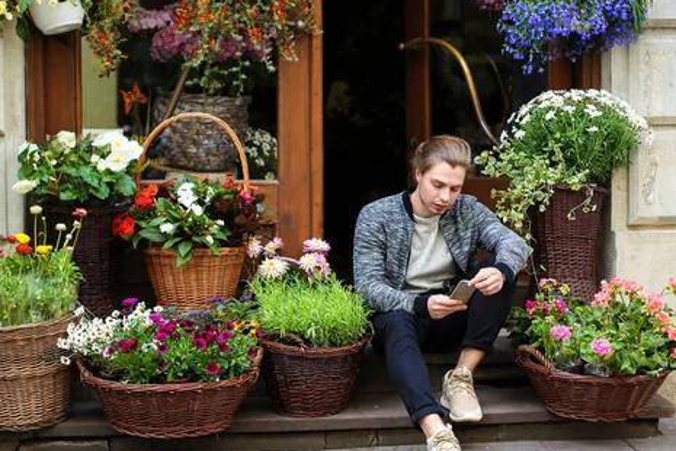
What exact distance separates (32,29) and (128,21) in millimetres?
453

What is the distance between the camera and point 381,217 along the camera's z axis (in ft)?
17.1

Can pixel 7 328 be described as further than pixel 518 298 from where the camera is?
No

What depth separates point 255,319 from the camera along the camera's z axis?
5037 millimetres

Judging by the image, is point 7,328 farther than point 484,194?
No

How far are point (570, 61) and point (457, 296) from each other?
171 centimetres

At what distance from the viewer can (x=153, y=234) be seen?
5172 millimetres

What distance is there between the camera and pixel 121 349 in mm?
4672

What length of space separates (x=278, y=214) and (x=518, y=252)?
1.25 m

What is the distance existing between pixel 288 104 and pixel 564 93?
129 cm

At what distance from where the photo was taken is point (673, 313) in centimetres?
517

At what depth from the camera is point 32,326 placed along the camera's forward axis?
4.72 m

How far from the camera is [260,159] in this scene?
5.79m

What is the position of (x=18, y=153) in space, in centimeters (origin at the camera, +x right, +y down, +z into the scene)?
(-141, -32, 535)

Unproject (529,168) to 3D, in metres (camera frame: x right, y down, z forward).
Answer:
(0.86, -0.26, 5.45)

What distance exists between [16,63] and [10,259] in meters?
0.97

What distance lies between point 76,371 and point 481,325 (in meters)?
1.71

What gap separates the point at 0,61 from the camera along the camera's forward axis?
210 inches

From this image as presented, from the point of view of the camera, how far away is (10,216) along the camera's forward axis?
536 cm

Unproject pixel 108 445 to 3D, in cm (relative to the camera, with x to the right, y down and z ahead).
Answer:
(-93, 89, 493)

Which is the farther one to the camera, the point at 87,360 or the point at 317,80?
the point at 317,80
